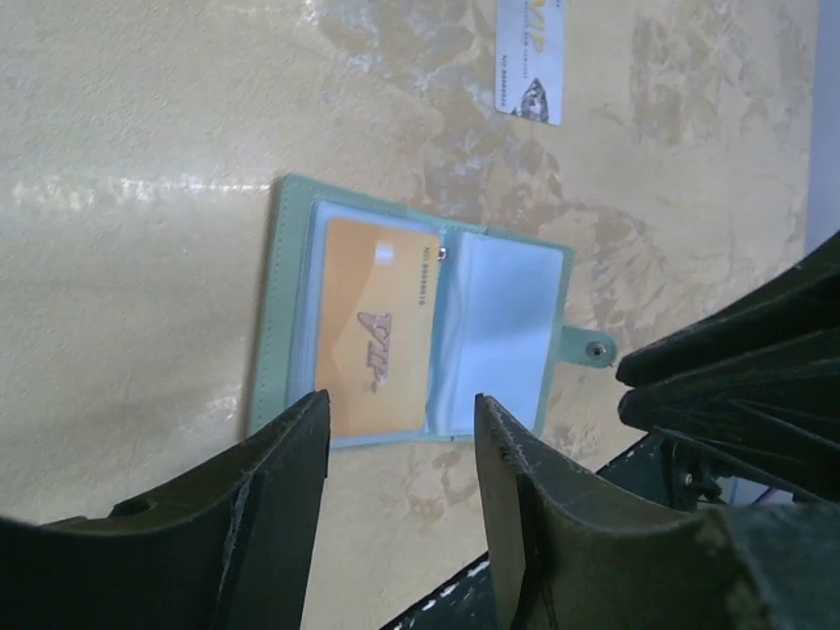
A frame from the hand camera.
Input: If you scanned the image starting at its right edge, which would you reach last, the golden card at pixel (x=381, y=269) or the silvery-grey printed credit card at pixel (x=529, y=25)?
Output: The golden card
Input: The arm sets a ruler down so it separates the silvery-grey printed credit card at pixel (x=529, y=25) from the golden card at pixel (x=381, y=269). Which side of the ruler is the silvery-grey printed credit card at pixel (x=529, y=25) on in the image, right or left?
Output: Right
